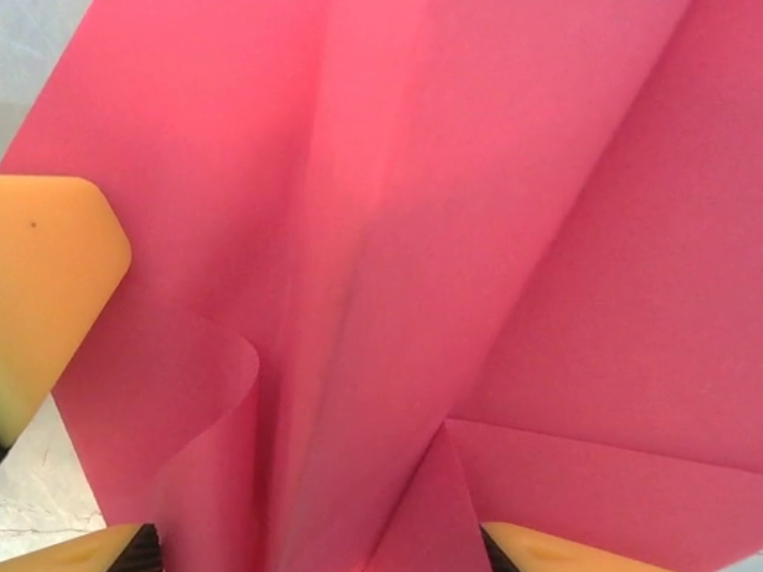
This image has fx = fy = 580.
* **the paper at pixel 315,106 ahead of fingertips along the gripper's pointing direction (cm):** 2.5
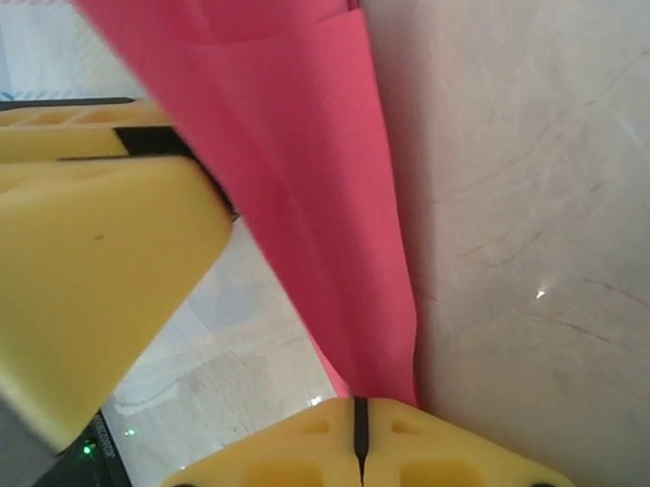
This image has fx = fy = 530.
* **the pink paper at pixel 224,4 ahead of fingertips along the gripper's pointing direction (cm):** 2.5
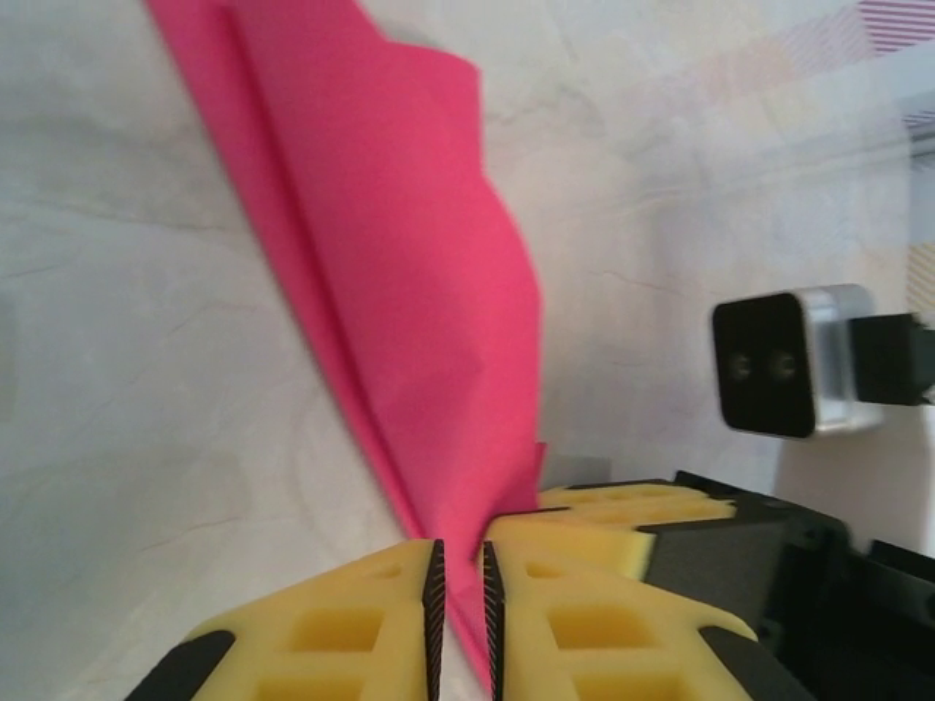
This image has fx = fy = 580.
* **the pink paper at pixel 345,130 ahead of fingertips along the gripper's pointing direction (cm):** 5.8
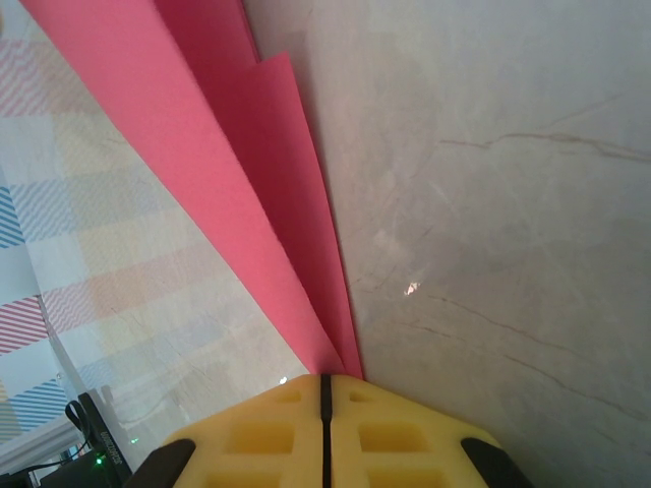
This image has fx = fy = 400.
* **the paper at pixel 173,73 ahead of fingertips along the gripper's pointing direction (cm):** 2.6
